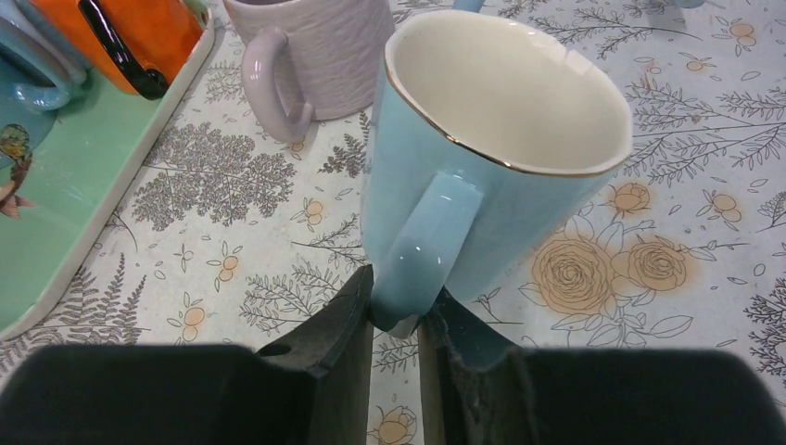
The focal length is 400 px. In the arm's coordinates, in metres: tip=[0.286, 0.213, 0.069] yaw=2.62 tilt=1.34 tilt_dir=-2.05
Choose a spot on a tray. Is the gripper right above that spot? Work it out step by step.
Tray: at (88, 157)
Going straight down, the gripper lands at: (419, 319)
Error right in the picture: about -0.251 m
Error up in the picture: about 0.134 m
Picture right, in the arm's axes = (cos(yaw), sin(yaw)) = (cos(2.62), sin(2.62)) = (-0.867, 0.498)
Picture up, in the arm's axes = (-sin(yaw), cos(yaw)) = (-0.498, -0.867)
Move = error right * picture right + error up * picture up = -0.251 * (-0.867, 0.498) + 0.134 * (-0.498, -0.867) = (0.151, -0.241) m
Target = tip + move = (0.286, 0.213) + (0.151, -0.241) = (0.437, -0.028) m
Distance to move = sqrt(0.151^2 + (-0.241)^2) = 0.284 m
Lined up (within 0.02 m)? 0.284 >= 0.02, so no
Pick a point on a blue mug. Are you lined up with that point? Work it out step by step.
Blue mug: at (31, 101)
Going straight down, the gripper lands at: (419, 319)
Error right in the picture: about -0.291 m
Error up in the picture: about 0.173 m
Picture right, in the arm's axes = (cos(yaw), sin(yaw)) = (cos(2.62), sin(2.62)) = (-0.867, 0.498)
Picture up, in the arm's axes = (-sin(yaw), cos(yaw)) = (-0.498, -0.867)
Move = error right * picture right + error up * picture up = -0.291 * (-0.867, 0.498) + 0.173 * (-0.498, -0.867) = (0.166, -0.295) m
Target = tip + move = (0.286, 0.213) + (0.166, -0.295) = (0.452, -0.082) m
Distance to move = sqrt(0.166^2 + (-0.295)^2) = 0.338 m
Lined up (within 0.02 m)? 0.338 >= 0.02, so no
